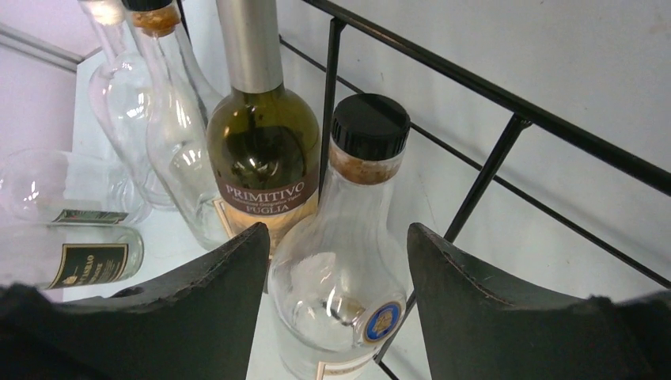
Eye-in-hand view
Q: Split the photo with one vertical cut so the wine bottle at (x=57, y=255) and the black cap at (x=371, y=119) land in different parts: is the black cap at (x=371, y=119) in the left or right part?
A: right
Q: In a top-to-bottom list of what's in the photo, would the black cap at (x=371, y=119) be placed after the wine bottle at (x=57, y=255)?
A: no
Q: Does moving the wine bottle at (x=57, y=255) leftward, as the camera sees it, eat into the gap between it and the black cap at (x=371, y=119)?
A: no
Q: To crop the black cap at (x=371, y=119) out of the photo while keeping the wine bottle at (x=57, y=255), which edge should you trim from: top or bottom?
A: top
